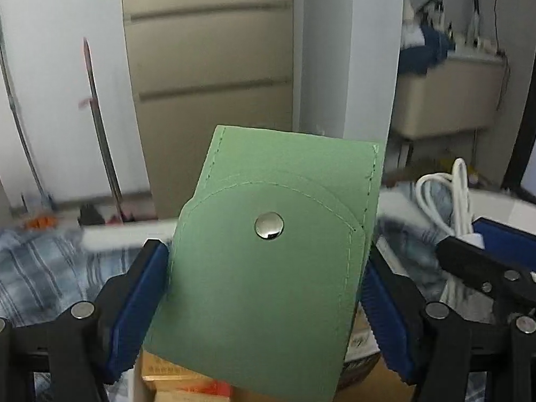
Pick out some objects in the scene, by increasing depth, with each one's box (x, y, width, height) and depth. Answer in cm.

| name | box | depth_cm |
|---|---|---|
| white charging cable | [414, 158, 78, 164] | 13.3 |
| small yellow box | [141, 351, 73, 40] | 19.0 |
| blue cloth | [375, 182, 78, 120] | 34.0 |
| blue cloth | [398, 23, 57, 52] | 117.6 |

